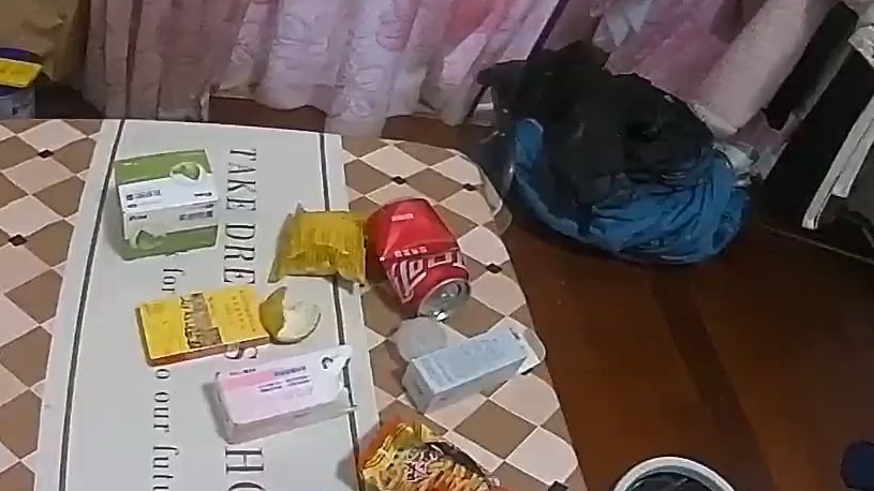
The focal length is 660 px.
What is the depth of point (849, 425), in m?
1.471
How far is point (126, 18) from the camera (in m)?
0.902
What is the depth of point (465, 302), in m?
0.608
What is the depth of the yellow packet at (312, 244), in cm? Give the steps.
True size ≈ 7.8 cm
Endpoints: (278, 243), (365, 246)
Size in pixels = sqrt((365 - 278)^2 + (246 - 243)^2) = 87 px
Depth = focal length * true size / size in pixels = 660 * 7.8 / 87 = 59.2 cm
